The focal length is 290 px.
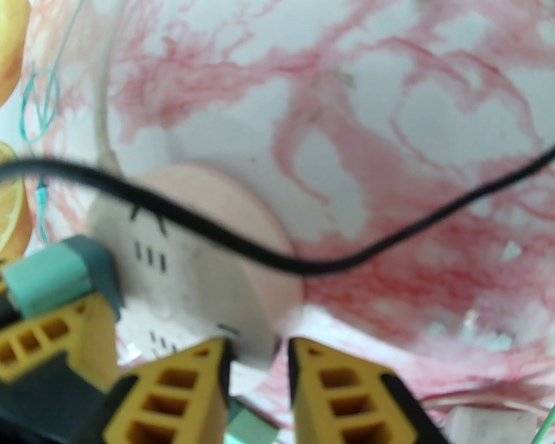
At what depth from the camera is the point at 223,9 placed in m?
0.088

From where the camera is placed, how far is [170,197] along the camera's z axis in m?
0.084

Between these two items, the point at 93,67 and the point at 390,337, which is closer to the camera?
the point at 390,337

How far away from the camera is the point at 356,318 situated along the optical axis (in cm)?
9.5

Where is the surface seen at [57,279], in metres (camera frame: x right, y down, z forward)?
(-0.072, 0.025, 0.080)

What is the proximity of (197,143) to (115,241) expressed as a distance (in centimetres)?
5.2

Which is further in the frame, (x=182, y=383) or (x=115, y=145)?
(x=115, y=145)

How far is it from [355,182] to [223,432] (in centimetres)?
8.9

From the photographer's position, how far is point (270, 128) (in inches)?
3.68

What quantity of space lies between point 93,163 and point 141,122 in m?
0.070

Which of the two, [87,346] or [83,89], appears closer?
[87,346]

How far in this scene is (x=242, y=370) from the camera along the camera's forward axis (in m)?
0.093

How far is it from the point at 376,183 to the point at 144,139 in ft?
0.354

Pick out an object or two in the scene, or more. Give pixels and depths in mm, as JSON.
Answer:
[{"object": "plug", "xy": [47, 273], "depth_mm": 79}]

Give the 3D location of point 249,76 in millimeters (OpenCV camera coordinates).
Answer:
(-4, -45, 92)

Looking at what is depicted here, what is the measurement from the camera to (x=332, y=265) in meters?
0.095

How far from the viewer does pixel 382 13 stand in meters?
0.062

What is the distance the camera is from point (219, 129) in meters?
0.105
